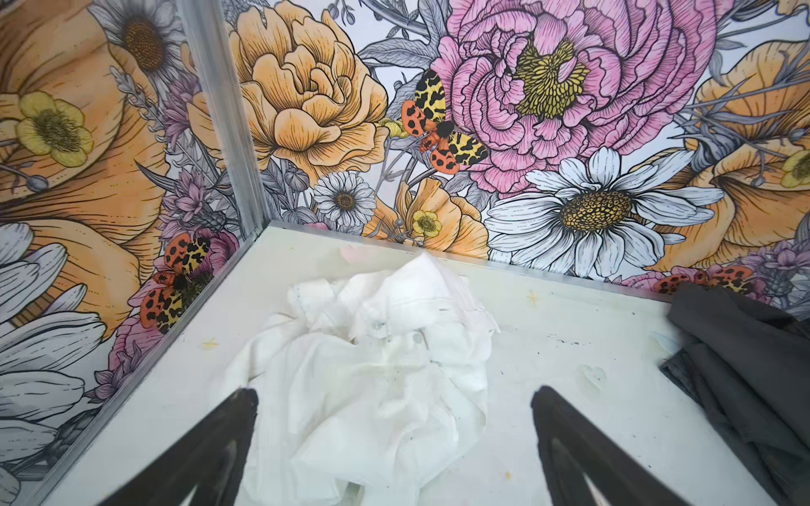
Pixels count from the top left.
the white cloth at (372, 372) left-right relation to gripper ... left
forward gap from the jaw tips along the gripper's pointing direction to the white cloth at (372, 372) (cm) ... 16.5
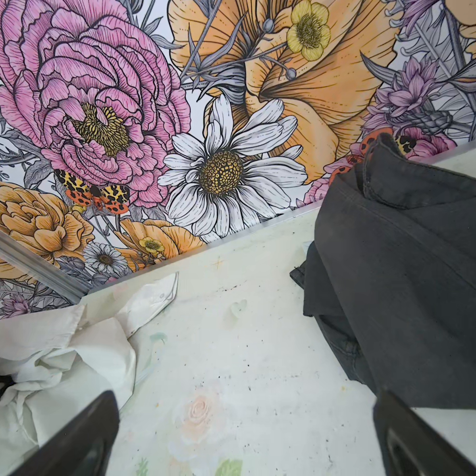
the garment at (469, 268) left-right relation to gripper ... right
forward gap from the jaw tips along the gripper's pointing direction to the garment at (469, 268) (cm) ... 14.0
